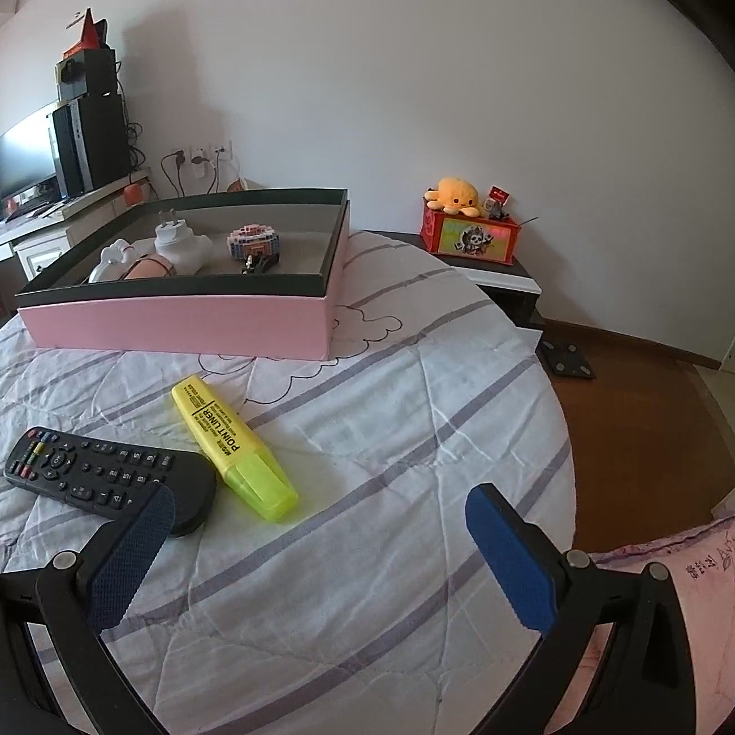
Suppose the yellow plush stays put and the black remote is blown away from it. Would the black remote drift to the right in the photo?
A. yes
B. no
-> B. no
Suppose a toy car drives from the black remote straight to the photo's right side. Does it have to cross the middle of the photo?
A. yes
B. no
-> A. yes
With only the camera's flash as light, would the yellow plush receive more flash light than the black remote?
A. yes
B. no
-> B. no
